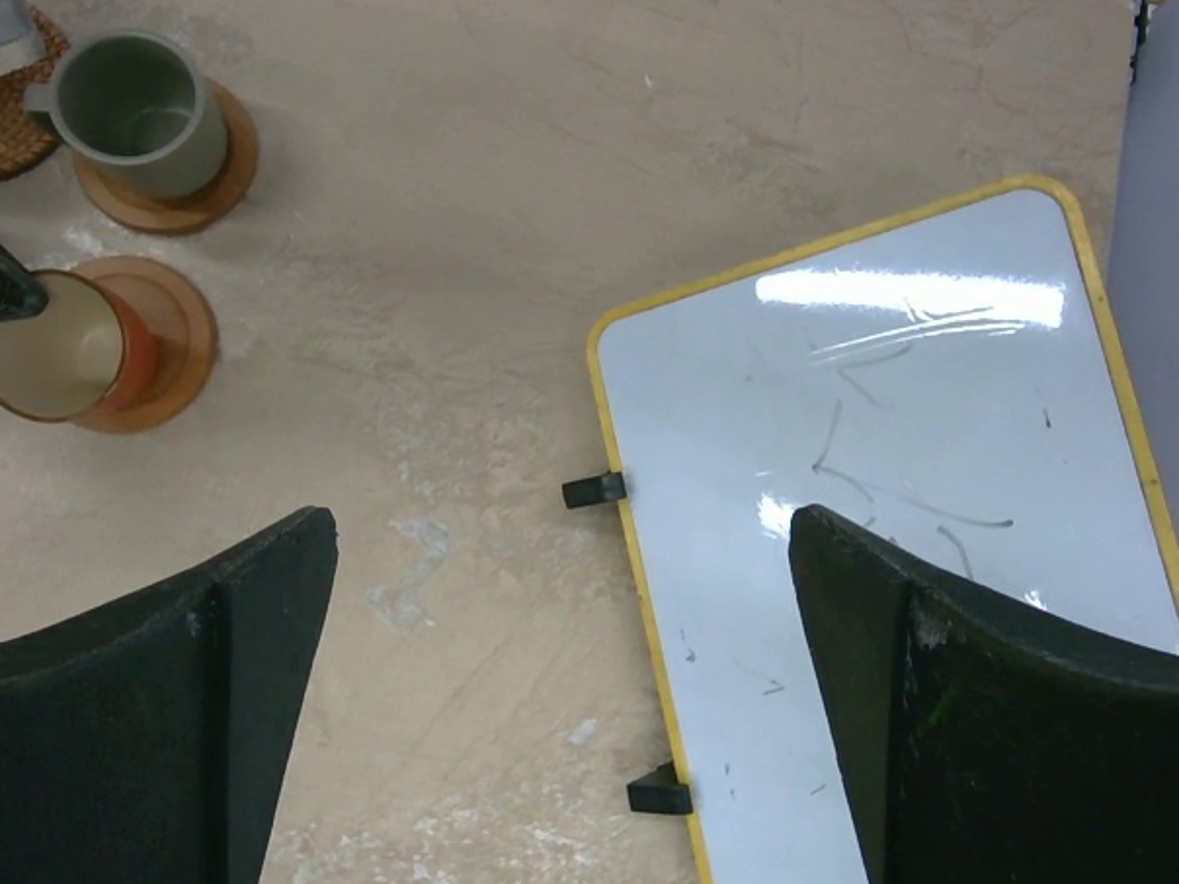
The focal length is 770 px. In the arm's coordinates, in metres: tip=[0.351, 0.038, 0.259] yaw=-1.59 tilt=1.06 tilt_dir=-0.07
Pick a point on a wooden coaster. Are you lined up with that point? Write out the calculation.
Wooden coaster: at (184, 215)
Spot straight below the gripper: (522, 551)
Error right in the image ≈ -0.174 m
Error up in the image ≈ 0.170 m
Image right, in the arm's axes = (cos(yaw), sin(yaw)) = (cos(-1.59), sin(-1.59)) = (-0.019, -1.000)
Image up, in the arm's axes = (-sin(yaw), cos(yaw)) = (1.000, -0.019)
Move = error right × image right + error up × image up = -0.174 × (-0.019, -1.000) + 0.170 × (1.000, -0.019) = (0.173, 0.171) m
New position = tip + move = (0.351, 0.038) + (0.173, 0.171) = (0.524, 0.209) m
Distance to move = √(0.173² + 0.171²) = 0.243 m
Lined up (within 0.02 m)? 0.243 ≥ 0.02, so no
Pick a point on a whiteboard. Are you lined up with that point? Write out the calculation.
Whiteboard: at (902, 375)
Spot straight below the gripper: (522, 551)
Error right in the image ≈ 0.153 m
Error up in the image ≈ 0.069 m
Image right, in the arm's axes = (cos(yaw), sin(yaw)) = (cos(-1.59), sin(-1.59)) = (-0.019, -1.000)
Image up, in the arm's axes = (-sin(yaw), cos(yaw)) = (1.000, -0.019)
Move = error right × image right + error up × image up = 0.153 × (-0.019, -1.000) + 0.069 × (1.000, -0.019) = (0.066, -0.154) m
New position = tip + move = (0.351, 0.038) + (0.066, -0.154) = (0.417, -0.116) m
Distance to move = √(0.066² + (-0.154)²) = 0.168 m
Lined up (within 0.02 m)? 0.168 ≥ 0.02, so no
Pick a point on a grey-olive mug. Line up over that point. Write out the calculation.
Grey-olive mug: at (127, 98)
Spot straight below the gripper: (522, 551)
Error right in the image ≈ -0.197 m
Error up in the image ≈ 0.220 m
Image right, in the arm's axes = (cos(yaw), sin(yaw)) = (cos(-1.59), sin(-1.59)) = (-0.019, -1.000)
Image up, in the arm's axes = (-sin(yaw), cos(yaw)) = (1.000, -0.019)
Move = error right × image right + error up × image up = -0.197 × (-0.019, -1.000) + 0.220 × (1.000, -0.019) = (0.224, 0.193) m
New position = tip + move = (0.351, 0.038) + (0.224, 0.193) = (0.575, 0.231) m
Distance to move = √(0.224² + 0.193²) = 0.296 m
Already lined up (within 0.02 m)? 0.296 ≥ 0.02, so no
